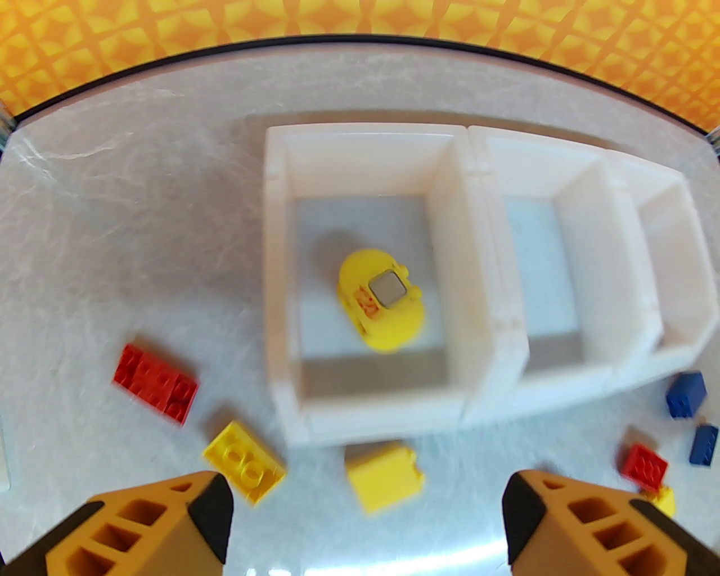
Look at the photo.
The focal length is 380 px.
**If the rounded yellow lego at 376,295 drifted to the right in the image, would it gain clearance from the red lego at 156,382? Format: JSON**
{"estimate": "yes"}

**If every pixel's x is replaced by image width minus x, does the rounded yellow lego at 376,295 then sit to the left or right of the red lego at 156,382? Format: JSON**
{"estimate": "left"}

